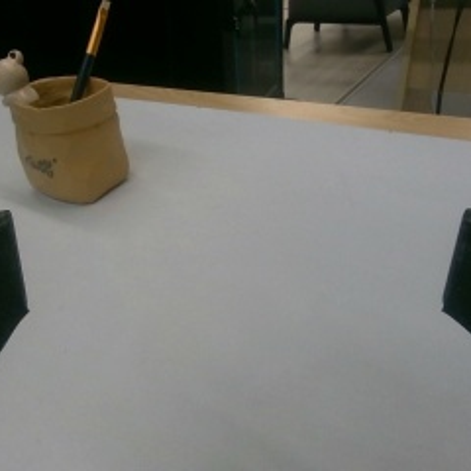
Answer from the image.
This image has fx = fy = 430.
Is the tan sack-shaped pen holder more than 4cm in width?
Yes.

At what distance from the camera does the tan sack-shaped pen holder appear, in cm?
About 29.5cm from the camera.

